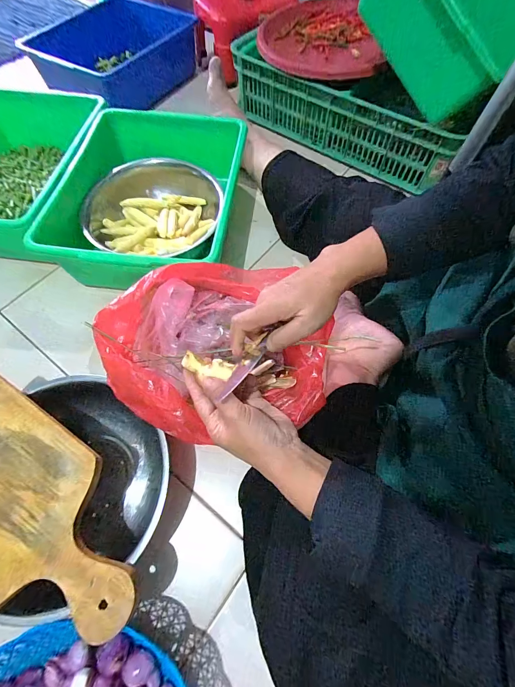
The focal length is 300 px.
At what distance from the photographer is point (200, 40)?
902mm

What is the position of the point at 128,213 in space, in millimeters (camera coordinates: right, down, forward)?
(-263, -265, 621)

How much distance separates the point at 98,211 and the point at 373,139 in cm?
62.5

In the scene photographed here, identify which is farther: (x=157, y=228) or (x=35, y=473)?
(x=157, y=228)

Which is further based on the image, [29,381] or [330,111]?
[330,111]

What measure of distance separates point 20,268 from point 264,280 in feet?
1.667

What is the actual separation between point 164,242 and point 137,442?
0.355 meters

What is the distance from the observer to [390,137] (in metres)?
0.635

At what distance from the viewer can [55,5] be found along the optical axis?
119.6 cm

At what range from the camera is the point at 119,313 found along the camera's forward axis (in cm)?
35.6

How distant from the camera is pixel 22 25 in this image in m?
1.098

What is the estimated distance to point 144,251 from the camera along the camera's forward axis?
57.1 centimetres

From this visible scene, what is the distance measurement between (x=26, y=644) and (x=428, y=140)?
958 mm

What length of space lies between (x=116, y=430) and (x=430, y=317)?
0.491 metres

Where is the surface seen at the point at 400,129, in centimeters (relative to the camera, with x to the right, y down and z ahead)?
(29.0, -43.2, 61.5)

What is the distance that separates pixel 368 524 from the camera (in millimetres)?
293

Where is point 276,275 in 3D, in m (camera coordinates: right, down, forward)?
(0.029, -0.100, 0.449)

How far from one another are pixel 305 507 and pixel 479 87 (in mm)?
694

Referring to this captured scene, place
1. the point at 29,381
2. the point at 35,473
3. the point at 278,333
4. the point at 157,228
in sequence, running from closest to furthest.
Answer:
the point at 278,333, the point at 35,473, the point at 29,381, the point at 157,228

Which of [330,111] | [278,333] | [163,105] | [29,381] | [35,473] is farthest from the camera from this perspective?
[163,105]

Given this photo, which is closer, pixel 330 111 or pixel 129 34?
pixel 330 111

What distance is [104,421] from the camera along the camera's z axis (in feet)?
1.521

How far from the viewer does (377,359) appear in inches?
17.78
